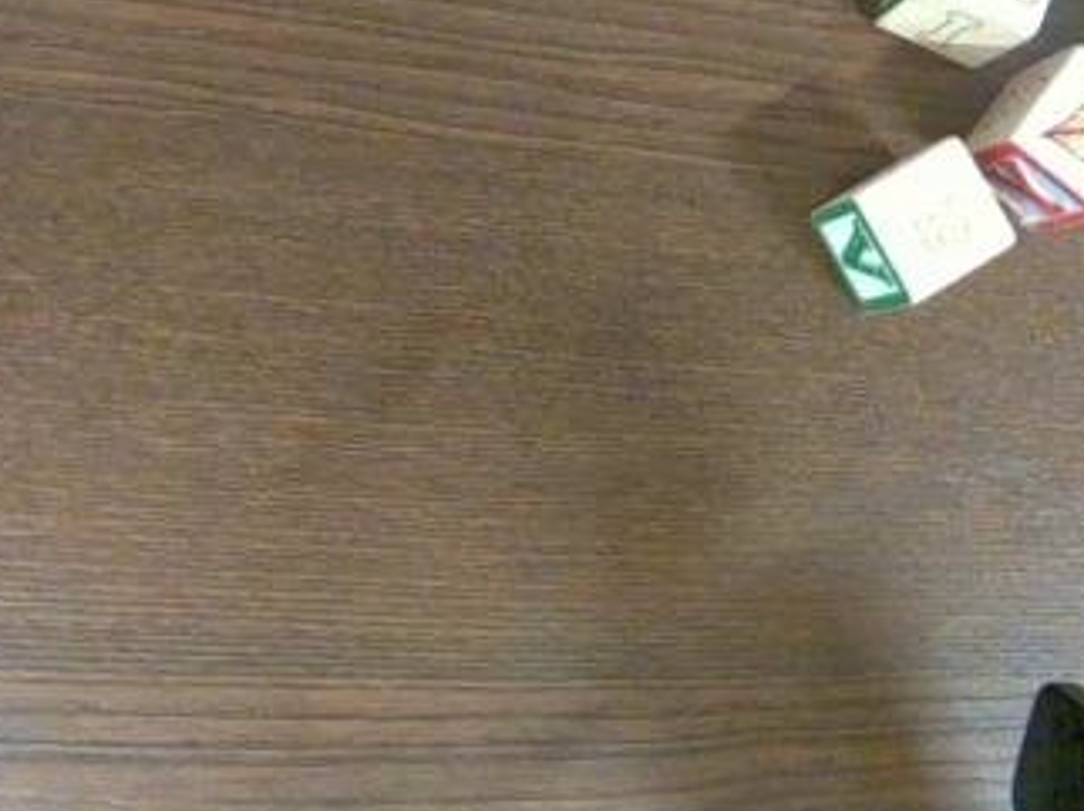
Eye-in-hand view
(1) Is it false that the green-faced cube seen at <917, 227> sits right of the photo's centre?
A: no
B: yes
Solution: A
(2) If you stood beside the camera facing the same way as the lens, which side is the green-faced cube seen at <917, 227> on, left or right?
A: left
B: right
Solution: B
